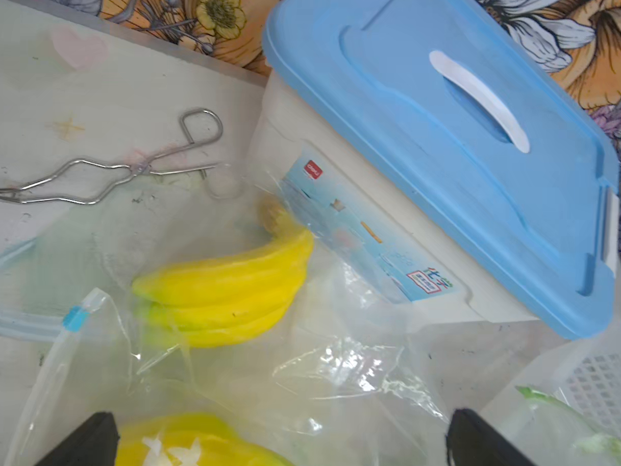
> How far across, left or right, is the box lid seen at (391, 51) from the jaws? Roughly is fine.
The left/right gap between the gripper fingers and the box lid seen at (391, 51) measures 8cm right.
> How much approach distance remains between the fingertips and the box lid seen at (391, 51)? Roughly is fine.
To be level with the box lid seen at (391, 51), the gripper must still advance 24cm.
